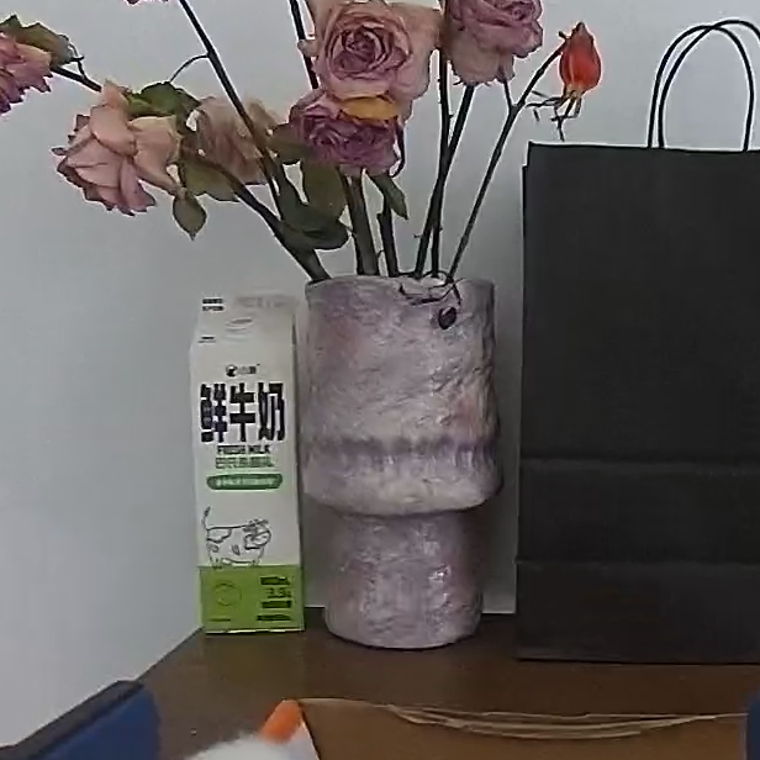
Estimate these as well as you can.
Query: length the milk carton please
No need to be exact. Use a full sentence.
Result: The estimate for the length of the milk carton is 0.23 m.
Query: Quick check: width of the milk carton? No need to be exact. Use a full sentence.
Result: A grasp on the milk carton requires a jaw opening of about 0.07 m.
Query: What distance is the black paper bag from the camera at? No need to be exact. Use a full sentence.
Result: The camera is separated from the black paper bag by 0.55 m.
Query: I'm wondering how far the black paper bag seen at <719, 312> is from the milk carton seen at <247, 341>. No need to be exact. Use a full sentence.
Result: The distance separating the milk carton seen at <247, 341> and the black paper bag seen at <719, 312> is roughly 0.31 m.
